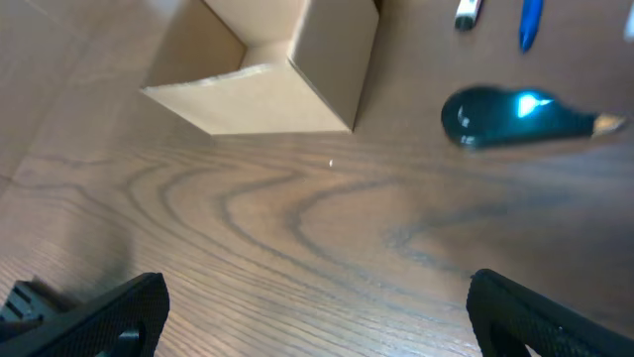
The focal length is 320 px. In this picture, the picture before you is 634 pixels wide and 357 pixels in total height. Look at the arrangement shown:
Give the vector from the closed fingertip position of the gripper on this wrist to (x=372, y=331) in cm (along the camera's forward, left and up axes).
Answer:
(12.2, -4.0, -7.0)

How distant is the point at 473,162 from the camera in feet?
0.739

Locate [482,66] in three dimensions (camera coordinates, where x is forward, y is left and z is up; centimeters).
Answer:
(24.8, -13.1, 8.6)

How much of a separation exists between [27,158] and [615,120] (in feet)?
3.226

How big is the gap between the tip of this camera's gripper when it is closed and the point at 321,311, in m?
0.159

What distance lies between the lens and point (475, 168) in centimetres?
22.3

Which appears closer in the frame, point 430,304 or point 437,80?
point 430,304

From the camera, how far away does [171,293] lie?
0.327 meters

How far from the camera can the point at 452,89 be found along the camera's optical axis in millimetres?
254

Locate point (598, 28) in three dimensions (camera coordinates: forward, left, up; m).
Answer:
(0.216, -0.193, 0.101)

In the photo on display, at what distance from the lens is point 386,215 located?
0.795ft

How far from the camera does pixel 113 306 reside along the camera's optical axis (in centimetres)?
7.2

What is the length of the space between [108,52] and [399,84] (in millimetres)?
719

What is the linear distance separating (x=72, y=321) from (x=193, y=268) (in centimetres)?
27.9

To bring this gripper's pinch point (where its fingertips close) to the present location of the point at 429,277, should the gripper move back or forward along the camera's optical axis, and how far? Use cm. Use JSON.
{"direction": "forward", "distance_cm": 11.7}

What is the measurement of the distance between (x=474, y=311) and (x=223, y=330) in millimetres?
243

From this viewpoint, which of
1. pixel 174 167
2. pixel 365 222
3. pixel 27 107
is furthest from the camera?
pixel 27 107

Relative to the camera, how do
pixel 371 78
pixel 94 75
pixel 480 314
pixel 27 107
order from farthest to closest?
pixel 27 107 > pixel 94 75 > pixel 371 78 > pixel 480 314

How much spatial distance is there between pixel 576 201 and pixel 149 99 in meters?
0.557

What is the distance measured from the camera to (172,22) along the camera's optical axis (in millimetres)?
337

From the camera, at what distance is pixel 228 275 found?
298 millimetres

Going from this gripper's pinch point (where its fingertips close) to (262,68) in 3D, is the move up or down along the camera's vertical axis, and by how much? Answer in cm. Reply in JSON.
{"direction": "up", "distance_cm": 10.9}

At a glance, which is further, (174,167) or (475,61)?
(174,167)

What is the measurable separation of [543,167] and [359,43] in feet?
0.585

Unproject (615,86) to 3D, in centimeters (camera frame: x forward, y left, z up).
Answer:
(19.8, -18.8, 5.6)

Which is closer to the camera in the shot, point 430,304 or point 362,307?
point 430,304

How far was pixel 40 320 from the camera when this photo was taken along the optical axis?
0.382 metres
